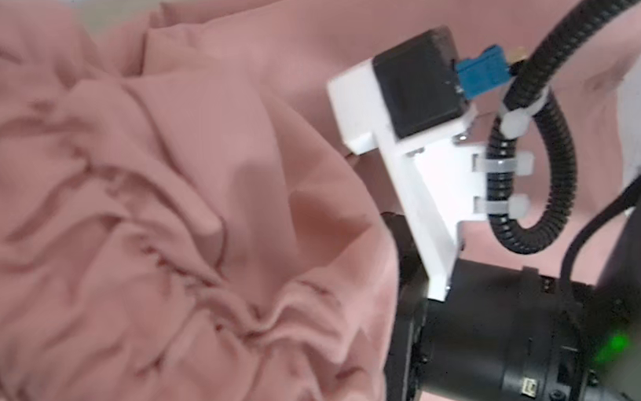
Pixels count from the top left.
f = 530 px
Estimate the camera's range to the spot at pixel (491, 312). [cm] 19.8
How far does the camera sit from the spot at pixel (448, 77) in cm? 18.1
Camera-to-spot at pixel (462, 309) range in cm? 20.0
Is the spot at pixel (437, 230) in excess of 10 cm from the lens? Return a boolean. True
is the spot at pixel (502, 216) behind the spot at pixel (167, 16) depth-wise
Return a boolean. False
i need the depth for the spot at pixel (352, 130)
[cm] 19.0
